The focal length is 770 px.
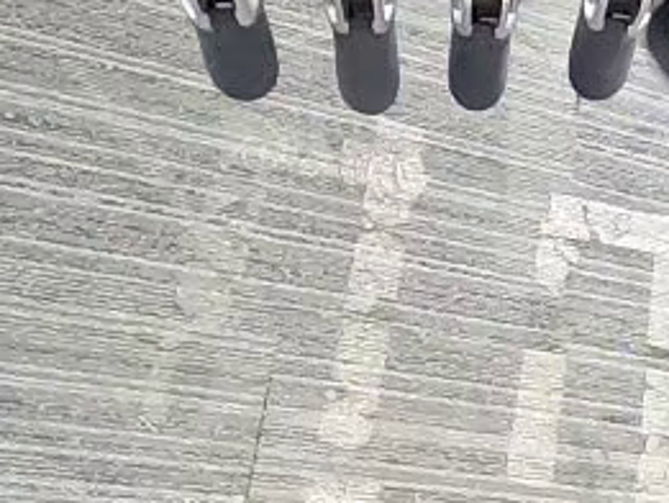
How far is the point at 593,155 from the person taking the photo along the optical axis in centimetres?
59.9

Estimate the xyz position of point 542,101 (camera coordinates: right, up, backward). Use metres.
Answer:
(0.165, 0.121, -0.602)

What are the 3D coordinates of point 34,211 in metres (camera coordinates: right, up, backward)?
(-0.188, 0.029, -0.571)

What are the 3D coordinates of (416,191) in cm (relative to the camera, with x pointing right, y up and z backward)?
(6.1, 4.5, -58.7)

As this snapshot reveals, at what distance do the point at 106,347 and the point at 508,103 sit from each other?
33.1 centimetres

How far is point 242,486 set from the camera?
1.842 feet

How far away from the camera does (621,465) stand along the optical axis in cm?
57.5

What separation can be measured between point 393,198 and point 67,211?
21.4 centimetres

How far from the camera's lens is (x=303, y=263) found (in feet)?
1.894

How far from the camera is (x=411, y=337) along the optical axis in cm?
57.6

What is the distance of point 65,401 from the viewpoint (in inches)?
22.04

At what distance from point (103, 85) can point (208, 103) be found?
0.068 m

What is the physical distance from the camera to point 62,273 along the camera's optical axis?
0.568 meters

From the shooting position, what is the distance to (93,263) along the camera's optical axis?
1.868 feet

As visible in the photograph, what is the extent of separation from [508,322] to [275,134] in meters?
0.221

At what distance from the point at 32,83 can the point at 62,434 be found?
0.231 meters

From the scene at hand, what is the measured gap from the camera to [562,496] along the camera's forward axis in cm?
57.1

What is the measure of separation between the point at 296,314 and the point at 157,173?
0.135 m
